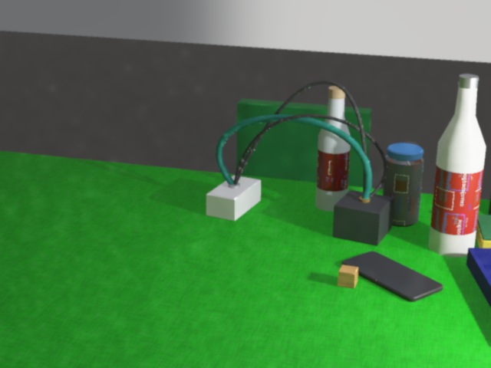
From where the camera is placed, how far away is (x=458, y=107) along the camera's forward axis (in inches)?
55.41

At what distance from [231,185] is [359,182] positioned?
1940 mm

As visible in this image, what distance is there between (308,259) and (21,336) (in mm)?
487

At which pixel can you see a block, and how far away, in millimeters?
(347, 276), 1353 millimeters

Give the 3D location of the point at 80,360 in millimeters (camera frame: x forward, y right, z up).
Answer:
(1158, -219, -234)

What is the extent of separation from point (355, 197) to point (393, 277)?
213mm

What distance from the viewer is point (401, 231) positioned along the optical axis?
1567 millimetres

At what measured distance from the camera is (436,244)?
147.8 cm

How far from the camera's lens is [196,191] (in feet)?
5.709

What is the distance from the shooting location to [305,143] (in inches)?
138.37

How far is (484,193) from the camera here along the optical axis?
353.6cm

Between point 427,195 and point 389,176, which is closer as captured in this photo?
point 389,176

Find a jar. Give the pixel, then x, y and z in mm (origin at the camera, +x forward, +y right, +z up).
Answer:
[404, 182], at (1547, 281, 3)

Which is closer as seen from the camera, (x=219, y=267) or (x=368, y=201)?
(x=219, y=267)

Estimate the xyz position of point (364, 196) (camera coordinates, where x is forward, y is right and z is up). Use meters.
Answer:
(1.526, 0.207, -0.022)

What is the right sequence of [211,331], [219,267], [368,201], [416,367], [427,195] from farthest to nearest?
1. [427,195]
2. [368,201]
3. [219,267]
4. [211,331]
5. [416,367]

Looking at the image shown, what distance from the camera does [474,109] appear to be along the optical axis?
1406mm

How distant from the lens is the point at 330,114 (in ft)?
5.257

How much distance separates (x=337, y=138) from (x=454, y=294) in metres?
0.391
